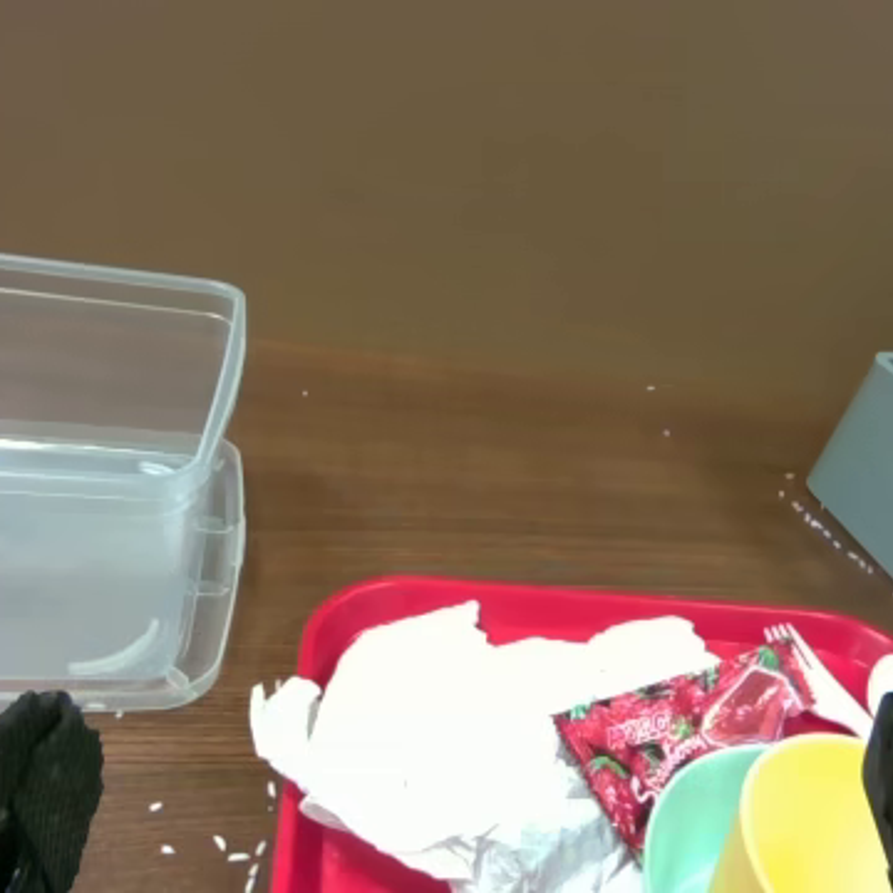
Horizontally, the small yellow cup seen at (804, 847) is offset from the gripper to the right.
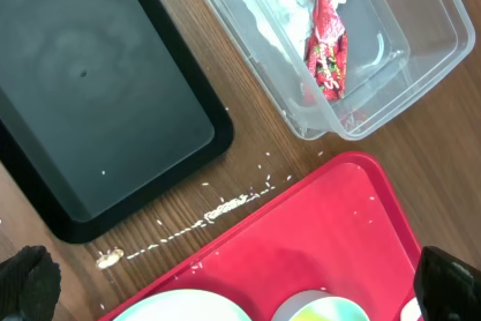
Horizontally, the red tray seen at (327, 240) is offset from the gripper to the right.
